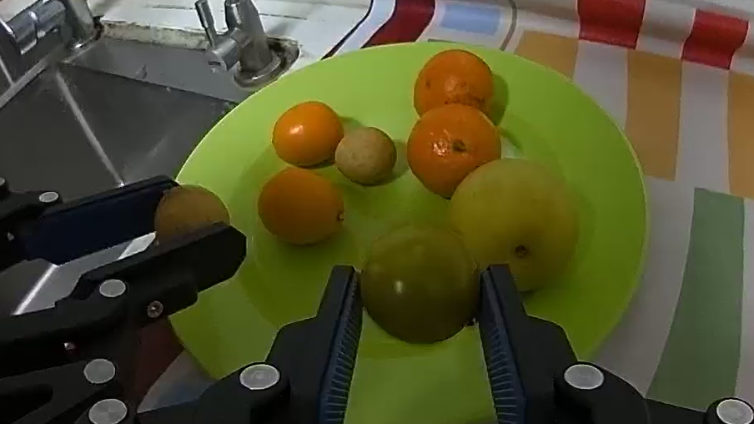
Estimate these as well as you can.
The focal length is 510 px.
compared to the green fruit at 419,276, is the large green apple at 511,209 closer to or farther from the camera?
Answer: Farther
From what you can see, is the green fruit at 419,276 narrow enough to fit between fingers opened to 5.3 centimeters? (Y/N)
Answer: Y
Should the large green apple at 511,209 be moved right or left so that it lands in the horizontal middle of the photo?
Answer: Left
